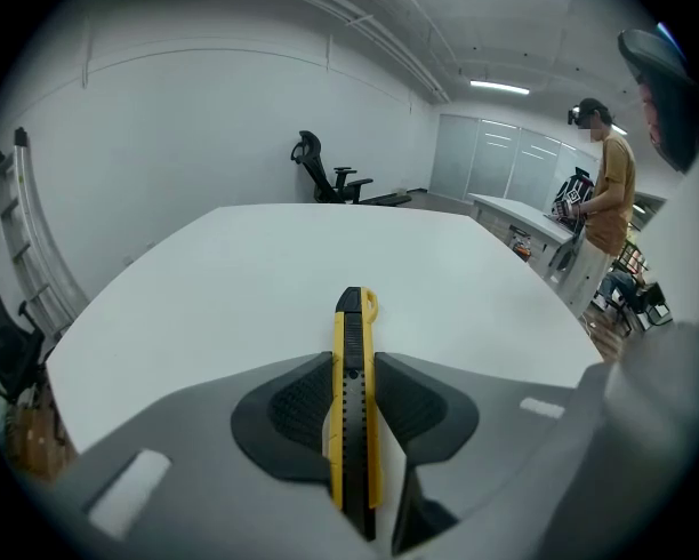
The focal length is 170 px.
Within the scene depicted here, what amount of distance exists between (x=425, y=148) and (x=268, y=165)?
5776 mm

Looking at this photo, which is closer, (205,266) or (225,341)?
(225,341)

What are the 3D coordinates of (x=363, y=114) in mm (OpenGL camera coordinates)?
(268, 3700, -3030)

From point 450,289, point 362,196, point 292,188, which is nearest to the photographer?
point 450,289

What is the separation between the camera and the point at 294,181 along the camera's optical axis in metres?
2.805

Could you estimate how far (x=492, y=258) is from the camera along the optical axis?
0.384 metres

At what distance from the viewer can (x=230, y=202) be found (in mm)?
2231

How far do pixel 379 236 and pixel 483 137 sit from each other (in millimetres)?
7712

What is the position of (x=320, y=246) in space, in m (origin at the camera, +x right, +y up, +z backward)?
(-0.066, 0.076, -0.390)

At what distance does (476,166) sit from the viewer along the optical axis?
478.2 centimetres

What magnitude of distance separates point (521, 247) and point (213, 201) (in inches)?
158.56

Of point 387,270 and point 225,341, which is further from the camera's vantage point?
point 387,270

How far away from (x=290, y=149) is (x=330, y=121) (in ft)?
3.457

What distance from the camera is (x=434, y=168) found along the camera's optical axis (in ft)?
19.742

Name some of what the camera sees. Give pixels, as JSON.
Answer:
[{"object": "utility knife", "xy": [351, 328]}]

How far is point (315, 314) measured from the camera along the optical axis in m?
0.245

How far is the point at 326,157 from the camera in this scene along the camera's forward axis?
9.851ft

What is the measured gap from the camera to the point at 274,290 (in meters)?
0.275
